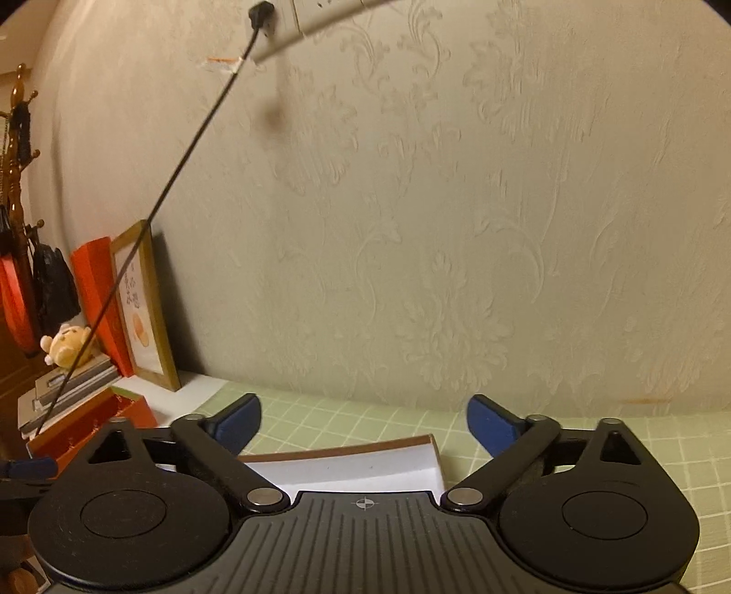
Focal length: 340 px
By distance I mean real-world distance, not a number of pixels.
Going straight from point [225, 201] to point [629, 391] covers 59 centimeters.
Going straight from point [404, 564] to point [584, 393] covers 37 centimeters.
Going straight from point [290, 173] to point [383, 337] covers 24 centimeters.
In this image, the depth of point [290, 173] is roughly 39 centimeters.
